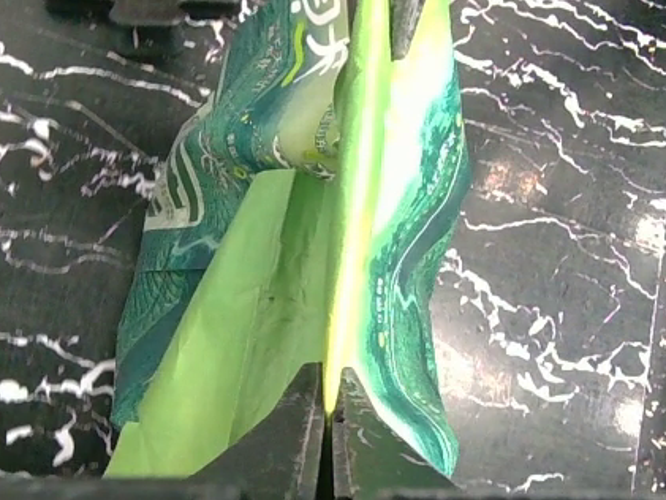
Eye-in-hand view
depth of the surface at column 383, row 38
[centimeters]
13.9 centimeters
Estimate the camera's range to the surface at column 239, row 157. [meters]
0.201 meters
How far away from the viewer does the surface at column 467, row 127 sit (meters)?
0.370 meters
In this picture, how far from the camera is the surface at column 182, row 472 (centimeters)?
16.0 centimeters
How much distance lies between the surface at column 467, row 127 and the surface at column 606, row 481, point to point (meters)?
0.220 meters
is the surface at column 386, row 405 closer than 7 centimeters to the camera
no
